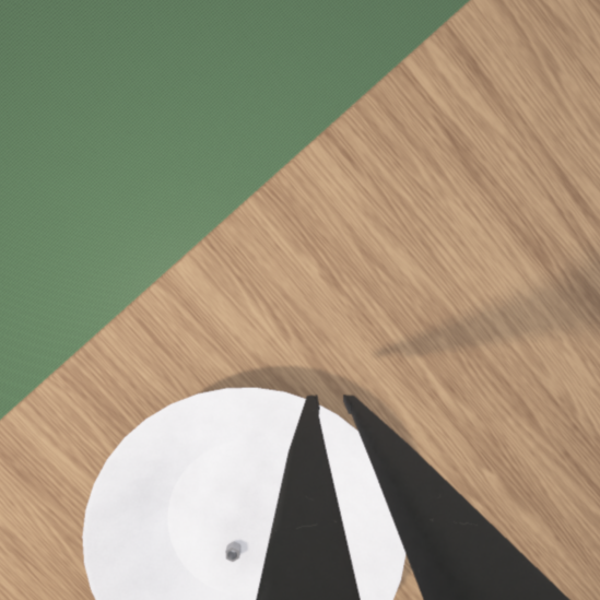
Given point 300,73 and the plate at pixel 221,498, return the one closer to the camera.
The plate at pixel 221,498.
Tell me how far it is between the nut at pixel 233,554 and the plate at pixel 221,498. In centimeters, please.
4.1 centimeters.
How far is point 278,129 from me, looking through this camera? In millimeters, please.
990 millimeters.
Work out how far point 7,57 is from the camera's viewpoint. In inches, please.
37.8 inches.
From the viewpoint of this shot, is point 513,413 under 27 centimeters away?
Yep.
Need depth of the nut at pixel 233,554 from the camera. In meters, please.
0.194 meters.
